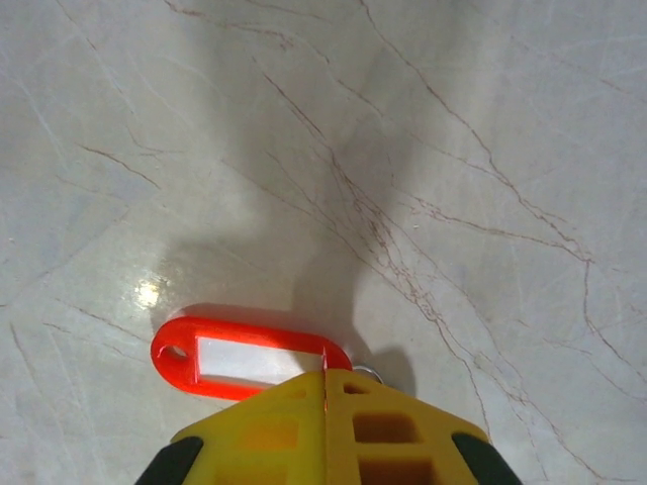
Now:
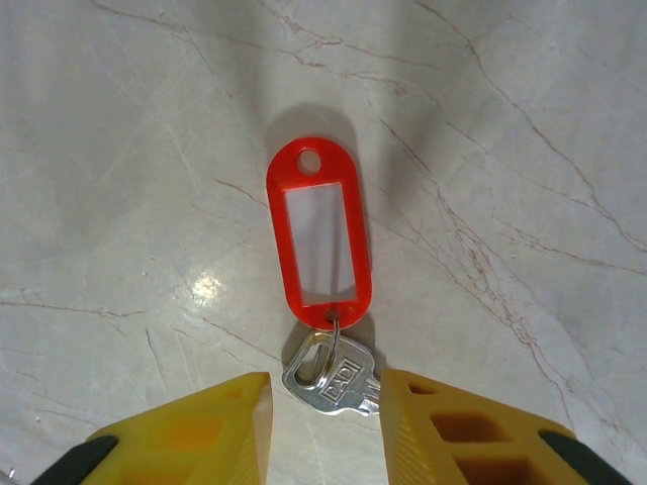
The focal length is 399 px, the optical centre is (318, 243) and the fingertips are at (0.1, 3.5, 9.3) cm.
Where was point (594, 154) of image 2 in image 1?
[490, 116]
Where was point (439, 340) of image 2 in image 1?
[342, 320]
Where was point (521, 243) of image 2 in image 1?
[422, 212]
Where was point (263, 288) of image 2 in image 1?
[147, 271]
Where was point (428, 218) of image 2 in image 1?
[323, 188]
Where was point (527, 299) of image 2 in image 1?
[431, 273]
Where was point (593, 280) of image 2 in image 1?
[495, 250]
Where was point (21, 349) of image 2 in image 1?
out of view
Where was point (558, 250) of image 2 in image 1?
[459, 219]
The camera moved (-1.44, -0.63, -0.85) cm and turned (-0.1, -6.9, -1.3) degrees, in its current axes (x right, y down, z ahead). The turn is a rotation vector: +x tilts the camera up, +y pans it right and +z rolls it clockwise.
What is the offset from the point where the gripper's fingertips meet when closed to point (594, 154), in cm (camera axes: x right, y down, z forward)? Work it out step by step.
In image 1: (490, 116)
Lens distortion: small
Without the rotation = (490, 116) rotated by (0.1, 6.9, 1.3) degrees = (554, 112)
Disparity in y = 112 - 154 = -42 px
Pixels from centre = 112 - 243 = -131 px
Depth = (focal length × move down - pixels from centre × move ahead) / disparity = (399 × (-0.63) - (-131) × (-0.85)) / (-42) = (-251.37 - 111.35) / (-42) = -362.72 / (-42) = 8.6 cm
Right of the camera = (x - centre x) × depth / focal length = (594 - 318) × 8.6 / 399 = 5.9 cm
Down from the camera = (y - centre y) × depth / focal length = (154 - 243) × 8.6 / 399 = -1.9 cm
From the fingertips = (right, down, depth) - fingertips = (5.9, -1.9, 8.6) - (0.1, 3.5, 9.3) = (5.8, -5.4, -0.7) cm
Between the fingers? no
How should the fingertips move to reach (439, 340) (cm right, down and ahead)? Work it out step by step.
In image 1: (342, 320)
Lens distortion: small
Without the rotation = (342, 320) rotated by (0.1, 6.9, 1.3) degrees = (389, 321)
Disparity in x = 389 - 439 = -50 px
Pixels from centre = 389 - 318 = 71 px
Depth = (focal length × move right - pixels from centre × move ahead) / disparity = (399 × (-1.44) - 71 × (-0.85)) / (-50) = (-574.56 - (-60.35)) / (-50) = -514.21 / (-50) = 10.3 cm
Right of the camera = (x - centre x) × depth / focal length = (439 - 318) × 10.3 / 399 = 3.1 cm
Down from the camera = (y - centre y) × depth / focal length = (340 - 243) × 10.3 / 399 = 2.5 cm
From the fingertips = (right, down, depth) - fingertips = (3.1, 2.5, 10.3) - (0.1, 3.5, 9.3) = (3.0, -1.0, 1.0) cm
Between the fingers? maybe
